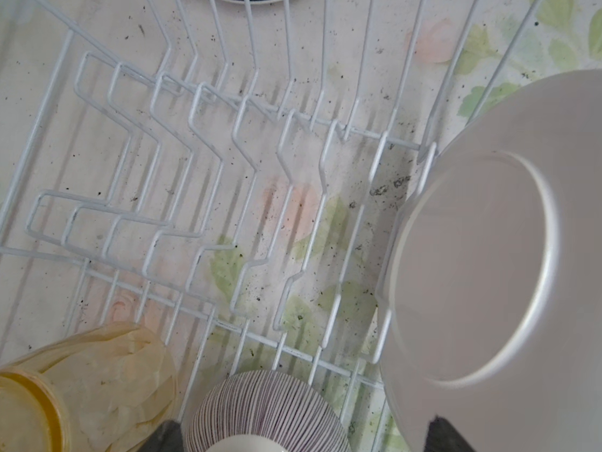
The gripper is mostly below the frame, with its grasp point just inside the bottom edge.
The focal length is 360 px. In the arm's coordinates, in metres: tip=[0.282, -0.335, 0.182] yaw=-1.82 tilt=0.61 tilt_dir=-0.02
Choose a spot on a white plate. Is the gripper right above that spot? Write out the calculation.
White plate: pixel (571, 278)
Where the gripper would land: (339, 345)
Gap right in the picture ≈ 0.083 m
Gap up in the picture ≈ 0.041 m
Picture right, in the arm's axes = (cos(yaw), sin(yaw)) = (cos(-1.82), sin(-1.82)) = (-0.247, -0.969)
Picture up, in the arm's axes = (-sin(yaw), cos(yaw)) = (0.969, -0.247)
Move = gap right × picture right + gap up × picture up = 0.083 × (-0.247, -0.969) + 0.041 × (0.969, -0.247) = (0.019, -0.091) m
Target = tip + move = (0.282, -0.335) + (0.019, -0.091) = (0.301, -0.426) m
Length of the move = √(0.019² + (-0.091)²) = 0.093 m
Lined up (within 0.02 m)? 0.093 ≥ 0.02, so no
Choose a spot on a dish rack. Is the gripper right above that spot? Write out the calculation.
Dish rack: pixel (262, 137)
Where the gripper would land: (339, 345)
Gap right in the picture ≈ -0.057 m
Gap up in the picture ≈ 0.146 m
Picture right, in the arm's axes = (cos(yaw), sin(yaw)) = (cos(-1.82), sin(-1.82)) = (-0.247, -0.969)
Picture up, in the arm's axes = (-sin(yaw), cos(yaw)) = (0.969, -0.247)
Move = gap right × picture right + gap up × picture up = -0.057 × (-0.247, -0.969) + 0.146 × (0.969, -0.247) = (0.156, 0.019) m
Target = tip + move = (0.282, -0.335) + (0.156, 0.019) = (0.438, -0.316) m
Length of the move = √(0.156² + 0.019²) = 0.157 m
Lined up (within 0.02 m)? 0.157 ≥ 0.02, so no
